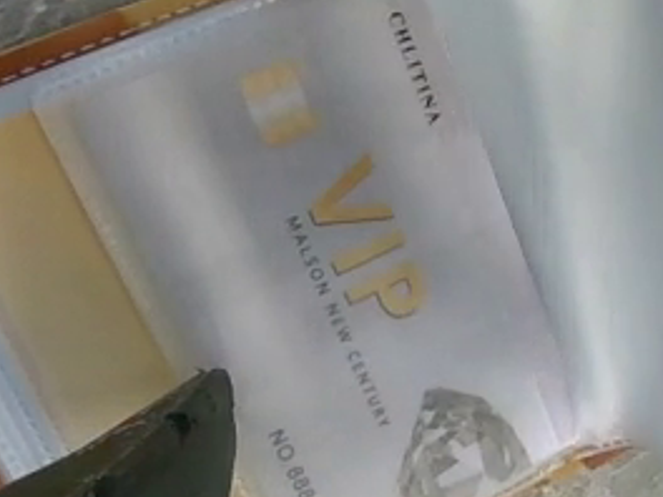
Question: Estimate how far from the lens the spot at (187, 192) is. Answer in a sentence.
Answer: The depth of the spot at (187, 192) is 15.3 centimetres.

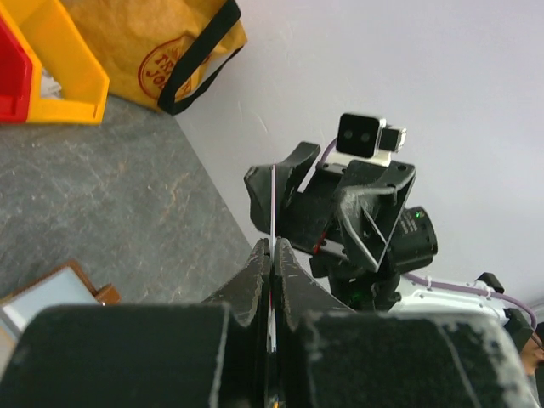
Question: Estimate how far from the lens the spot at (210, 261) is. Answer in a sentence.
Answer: The depth of the spot at (210, 261) is 61.7 centimetres.

